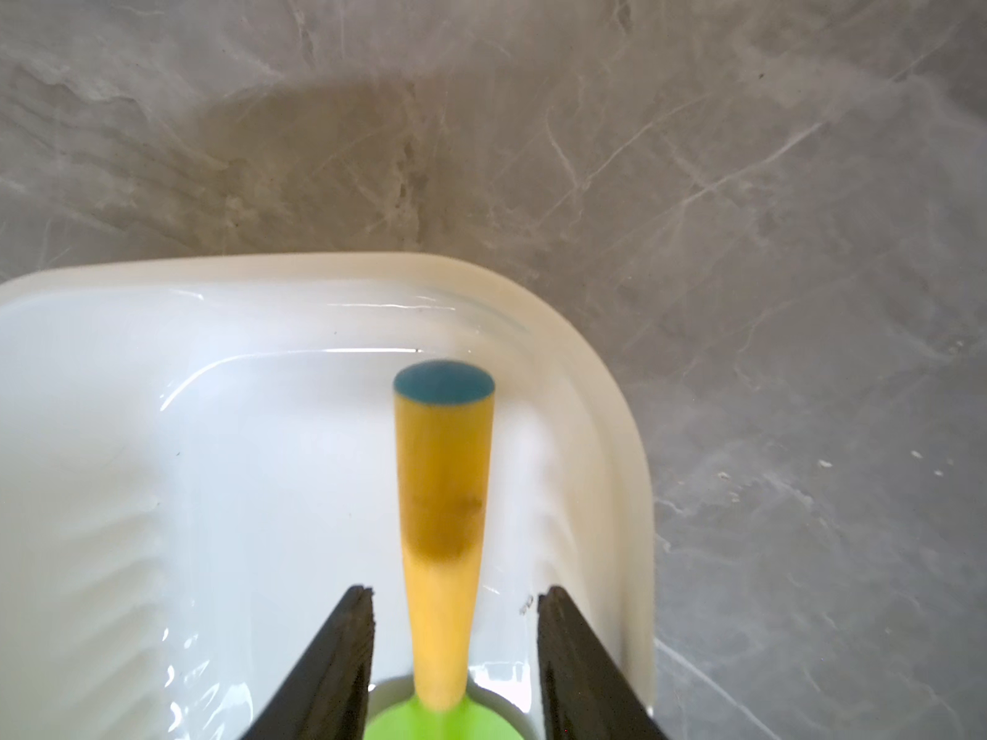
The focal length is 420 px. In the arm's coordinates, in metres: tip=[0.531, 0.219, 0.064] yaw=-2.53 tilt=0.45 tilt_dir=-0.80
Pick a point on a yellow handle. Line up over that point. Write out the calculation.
Yellow handle: at (443, 480)
Spot straight below the gripper: (455, 566)
Offset right in the picture ≈ -0.002 m
Offset up in the picture ≈ 0.025 m
Picture right, in the arm's axes = (cos(yaw), sin(yaw)) = (cos(-2.53), sin(-2.53)) = (-0.819, -0.574)
Picture up, in the arm's axes = (-sin(yaw), cos(yaw)) = (0.574, -0.819)
Move = offset right · picture right + offset up · picture up = -0.002 · (-0.819, -0.574) + 0.025 · (0.574, -0.819) = (0.016, -0.019) m
Goal = tip + move = (0.531, 0.219) + (0.016, -0.019) = (0.547, 0.200) m
Distance to move = √(0.016² + (-0.019)²) = 0.025 m
Lined up already (within 0.02 m)? 0.025 ≥ 0.02, so no
